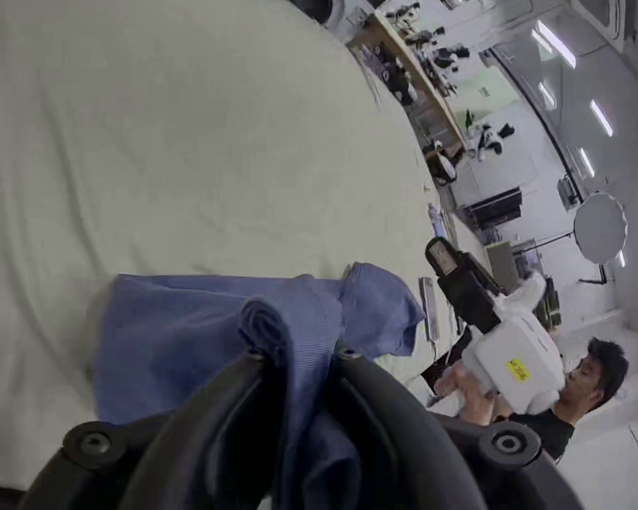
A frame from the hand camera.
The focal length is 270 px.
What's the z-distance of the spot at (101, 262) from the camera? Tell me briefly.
It's roughly 6.3 in from the lens.
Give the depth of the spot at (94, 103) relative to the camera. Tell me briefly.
That's 6.5 in.
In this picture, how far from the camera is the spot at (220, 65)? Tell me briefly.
Looks like 12.1 in.
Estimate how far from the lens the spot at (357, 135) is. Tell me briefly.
Estimated at 23.5 in.
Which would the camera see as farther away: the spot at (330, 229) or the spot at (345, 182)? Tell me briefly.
That would be the spot at (345, 182).
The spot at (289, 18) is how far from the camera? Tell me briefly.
The depth is 22.1 in.
